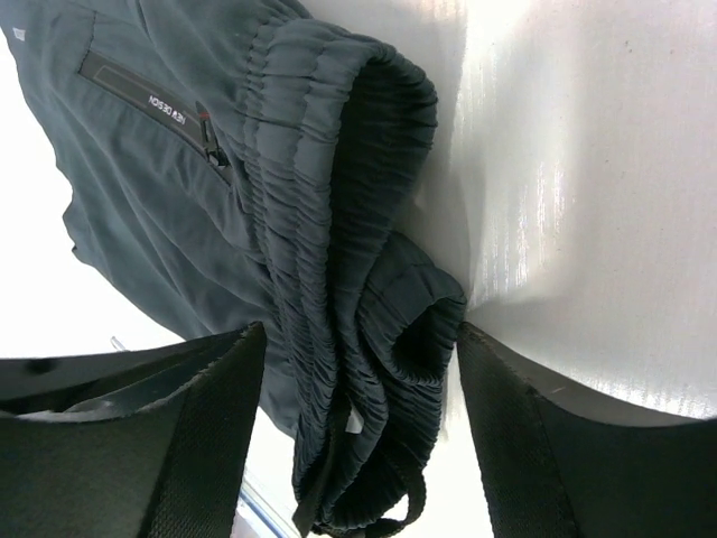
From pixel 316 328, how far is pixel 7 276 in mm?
757

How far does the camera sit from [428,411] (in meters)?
0.160

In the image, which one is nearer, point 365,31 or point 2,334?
point 365,31

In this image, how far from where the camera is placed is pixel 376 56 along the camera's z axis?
0.108 m

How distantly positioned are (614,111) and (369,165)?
0.208 ft

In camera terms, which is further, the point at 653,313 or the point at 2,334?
the point at 2,334

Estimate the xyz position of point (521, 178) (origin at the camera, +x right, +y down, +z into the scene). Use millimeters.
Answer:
(40, -23, 110)

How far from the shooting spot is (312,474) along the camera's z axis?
0.631 feet

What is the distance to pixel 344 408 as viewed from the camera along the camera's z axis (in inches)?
6.59

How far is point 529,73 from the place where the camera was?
0.098 m

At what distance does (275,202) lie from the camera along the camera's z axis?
0.452ft

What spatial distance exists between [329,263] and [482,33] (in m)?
0.076

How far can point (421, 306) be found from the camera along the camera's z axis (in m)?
0.132

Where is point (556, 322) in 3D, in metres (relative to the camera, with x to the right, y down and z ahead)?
(0.053, 0.014, 0.120)

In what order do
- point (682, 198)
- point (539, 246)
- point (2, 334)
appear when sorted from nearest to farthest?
point (682, 198) < point (539, 246) < point (2, 334)

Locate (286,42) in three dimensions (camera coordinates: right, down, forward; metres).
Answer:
(-0.022, -0.064, 0.121)

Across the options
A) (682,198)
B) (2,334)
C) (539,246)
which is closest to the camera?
(682,198)

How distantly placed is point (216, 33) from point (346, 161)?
0.066 meters

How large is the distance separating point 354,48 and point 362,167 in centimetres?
3.2

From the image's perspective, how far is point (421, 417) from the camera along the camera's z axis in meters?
0.163

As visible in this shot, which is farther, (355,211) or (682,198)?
(355,211)

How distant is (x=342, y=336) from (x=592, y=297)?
0.250ft

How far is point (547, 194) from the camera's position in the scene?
0.107 meters
